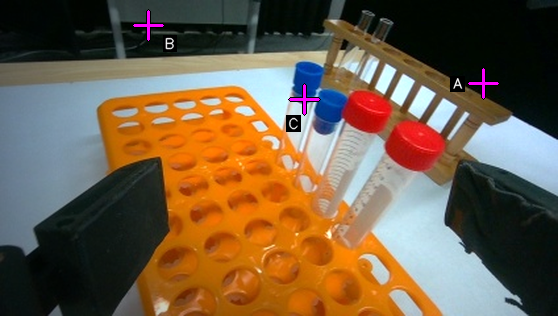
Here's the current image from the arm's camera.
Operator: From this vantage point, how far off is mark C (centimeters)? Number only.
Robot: 16.5
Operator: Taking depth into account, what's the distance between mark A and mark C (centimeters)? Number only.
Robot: 97.2
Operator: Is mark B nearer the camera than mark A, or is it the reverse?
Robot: mark A
